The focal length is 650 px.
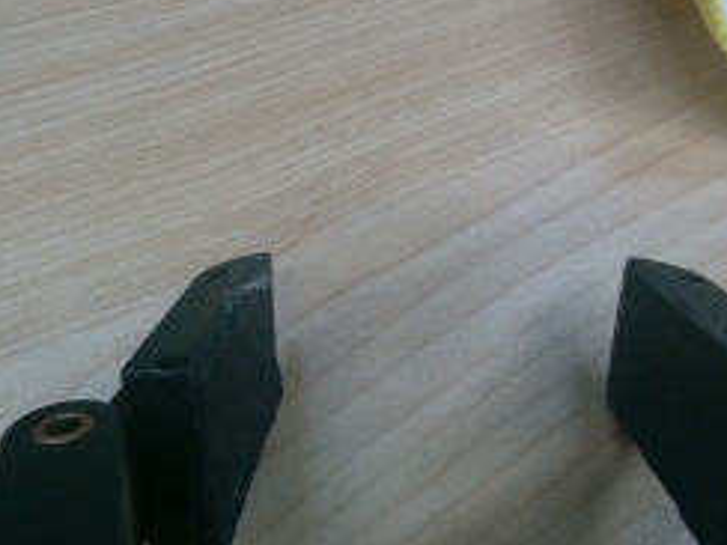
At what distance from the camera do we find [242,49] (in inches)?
5.81

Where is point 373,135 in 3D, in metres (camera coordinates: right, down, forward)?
(0.002, -0.028, 0.134)

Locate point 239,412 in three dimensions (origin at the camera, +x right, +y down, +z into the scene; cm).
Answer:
(-1.5, 1.7, 7.7)

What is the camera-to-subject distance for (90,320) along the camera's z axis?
11.5 centimetres

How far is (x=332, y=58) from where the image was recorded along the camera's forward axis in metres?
0.146

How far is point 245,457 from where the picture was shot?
7.9 centimetres

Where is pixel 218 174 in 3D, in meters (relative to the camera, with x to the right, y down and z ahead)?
(-0.029, -0.019, 0.130)

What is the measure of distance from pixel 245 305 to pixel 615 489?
2.48 inches

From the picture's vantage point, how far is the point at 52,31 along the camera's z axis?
15.2 centimetres

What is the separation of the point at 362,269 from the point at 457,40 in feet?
0.209

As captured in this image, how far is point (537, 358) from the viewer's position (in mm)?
109

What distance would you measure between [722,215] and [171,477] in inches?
4.30

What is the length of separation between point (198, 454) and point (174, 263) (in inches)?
2.35

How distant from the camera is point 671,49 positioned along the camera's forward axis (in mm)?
145

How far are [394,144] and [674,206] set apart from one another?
56mm

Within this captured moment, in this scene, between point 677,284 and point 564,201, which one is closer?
point 677,284

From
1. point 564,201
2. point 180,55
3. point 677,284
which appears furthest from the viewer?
point 180,55

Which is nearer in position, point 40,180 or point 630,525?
point 630,525

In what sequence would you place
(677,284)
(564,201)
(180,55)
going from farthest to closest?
(180,55) > (564,201) > (677,284)

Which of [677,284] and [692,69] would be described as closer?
[677,284]

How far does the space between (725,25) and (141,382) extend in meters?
0.117

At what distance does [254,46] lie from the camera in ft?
0.486

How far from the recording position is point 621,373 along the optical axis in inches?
3.62
